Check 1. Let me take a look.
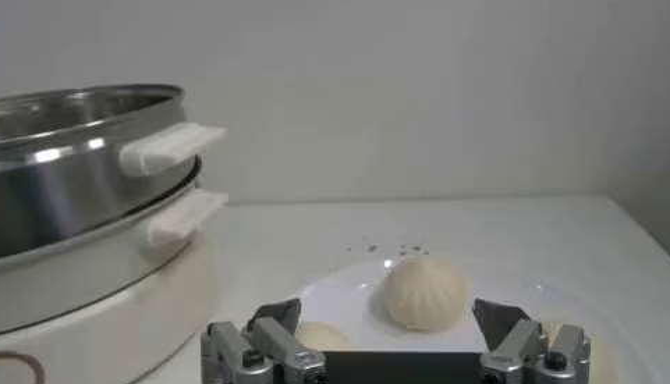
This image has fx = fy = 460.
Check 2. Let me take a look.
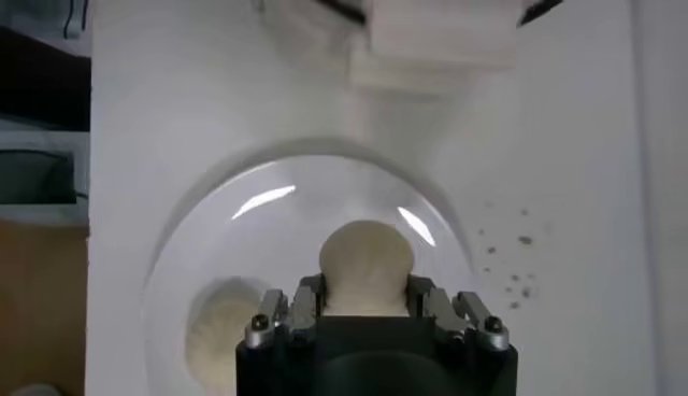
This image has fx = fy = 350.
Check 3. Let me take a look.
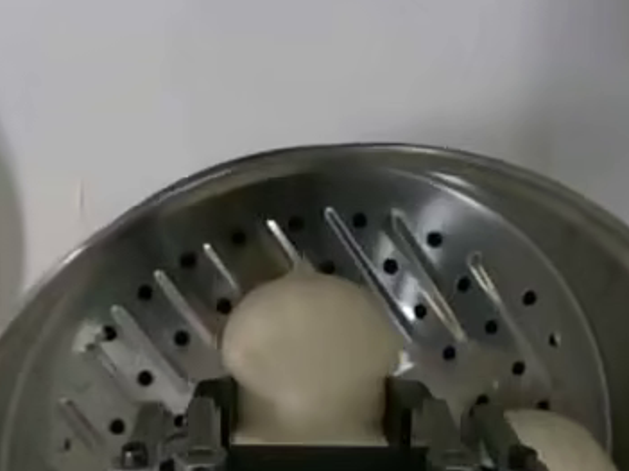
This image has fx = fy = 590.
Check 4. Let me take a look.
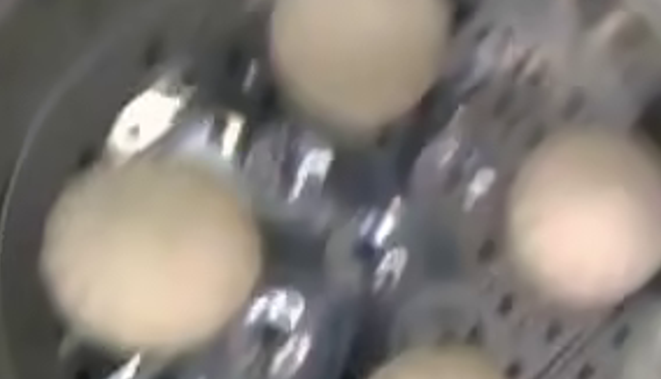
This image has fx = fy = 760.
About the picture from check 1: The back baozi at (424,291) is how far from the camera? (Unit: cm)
Around 39.5cm
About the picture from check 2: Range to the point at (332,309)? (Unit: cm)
Around 21.4cm
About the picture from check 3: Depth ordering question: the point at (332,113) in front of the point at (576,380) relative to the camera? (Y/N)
N
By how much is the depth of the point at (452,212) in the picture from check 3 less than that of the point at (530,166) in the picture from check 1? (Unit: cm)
37.2cm
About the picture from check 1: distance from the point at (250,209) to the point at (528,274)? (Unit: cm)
Around 42.5cm
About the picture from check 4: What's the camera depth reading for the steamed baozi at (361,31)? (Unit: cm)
Around 31.2cm
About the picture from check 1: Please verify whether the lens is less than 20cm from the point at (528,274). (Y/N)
N
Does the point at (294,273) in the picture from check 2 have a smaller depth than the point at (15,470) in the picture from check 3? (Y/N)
N
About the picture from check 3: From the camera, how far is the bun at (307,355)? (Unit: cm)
Around 22.0cm
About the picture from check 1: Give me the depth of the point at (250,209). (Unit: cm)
Around 72.7cm
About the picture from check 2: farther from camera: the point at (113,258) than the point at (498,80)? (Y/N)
N
